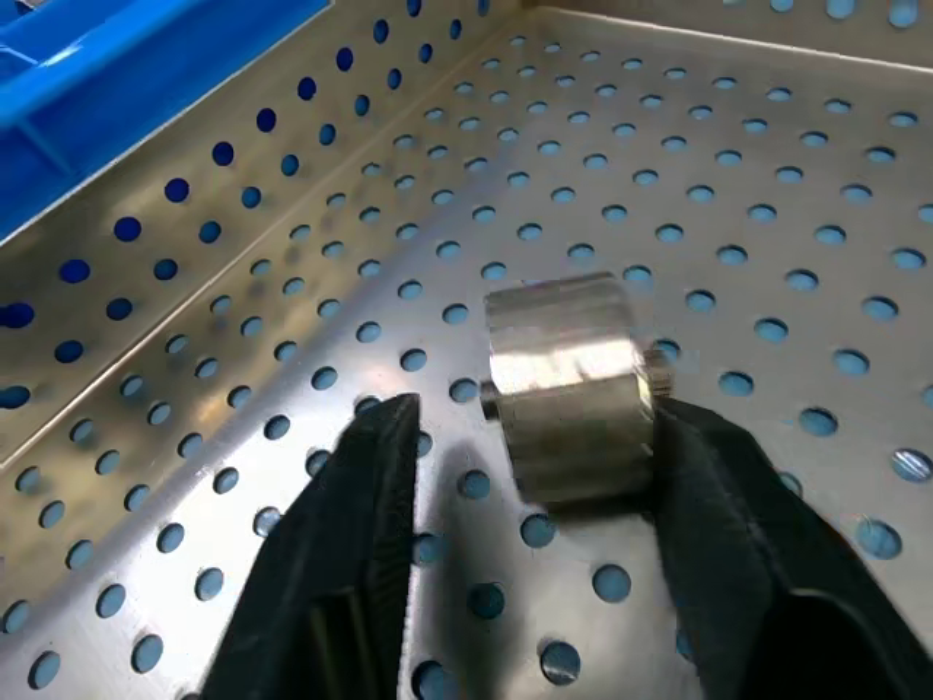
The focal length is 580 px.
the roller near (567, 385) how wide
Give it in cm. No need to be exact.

3 centimeters.

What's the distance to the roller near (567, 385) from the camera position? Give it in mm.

89 millimeters.

